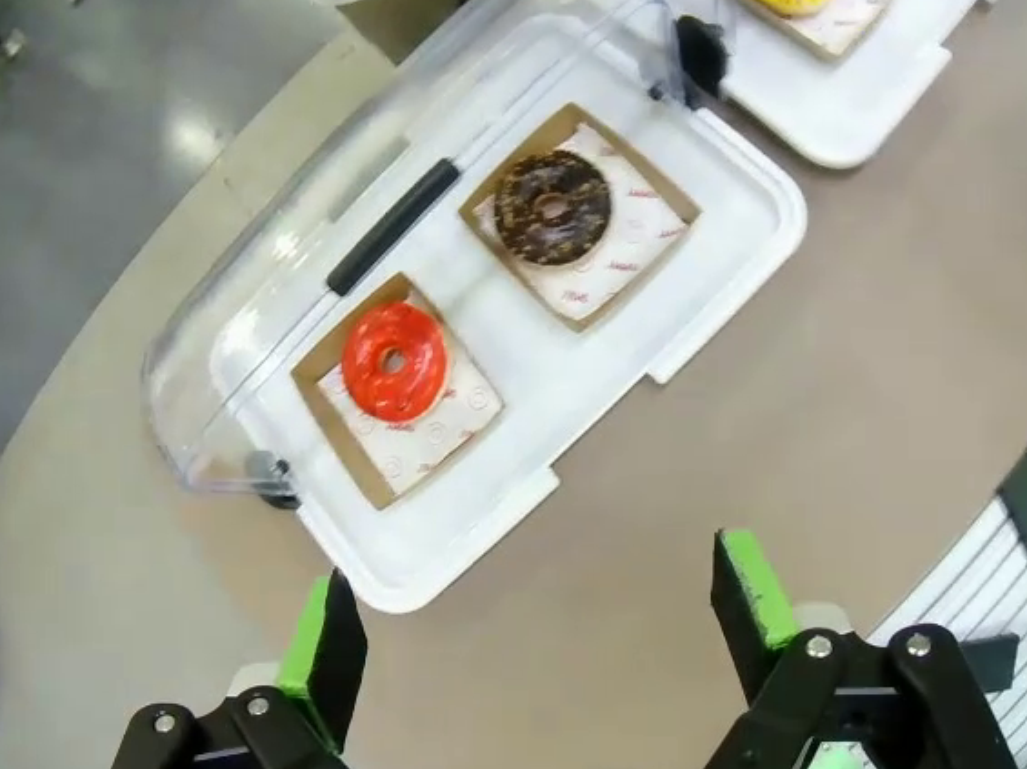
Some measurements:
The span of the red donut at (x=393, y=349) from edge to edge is 8.4 cm.
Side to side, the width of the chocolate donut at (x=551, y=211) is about 8.6 cm.
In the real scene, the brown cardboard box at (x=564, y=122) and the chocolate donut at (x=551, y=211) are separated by 7.8 cm, point to point.
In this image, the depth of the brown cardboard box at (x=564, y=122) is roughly 49.5 cm.
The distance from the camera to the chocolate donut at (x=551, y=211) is 48.7 cm.
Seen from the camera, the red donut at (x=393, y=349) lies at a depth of 50.6 cm.
